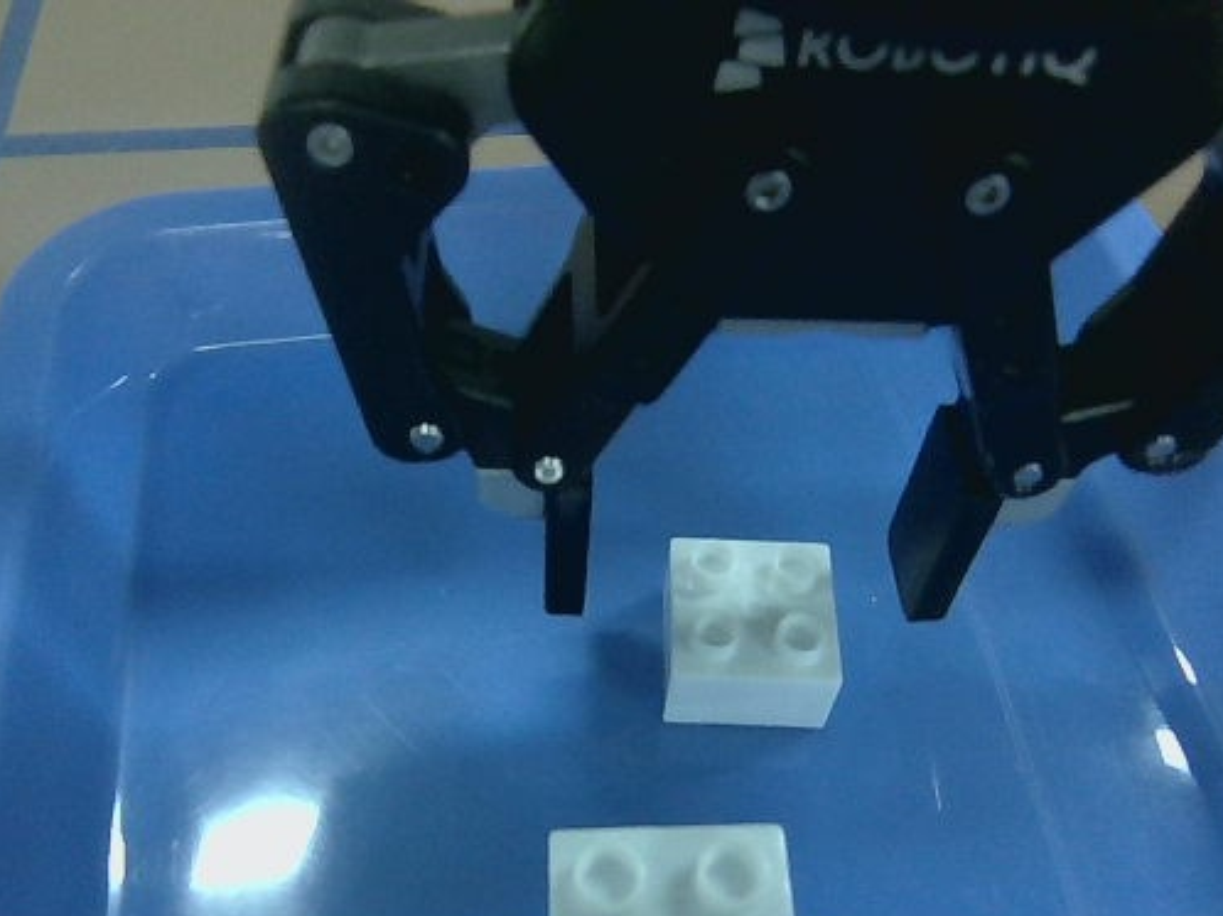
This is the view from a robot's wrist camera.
Width of the block seen at x=747, y=602 greater than 0.02 m?
=> Yep
Any idea how far the tray seen at x=256, y=735 is from the block seen at x=747, y=602 (metres)? A rough figure will do.
=> About 0.10 m
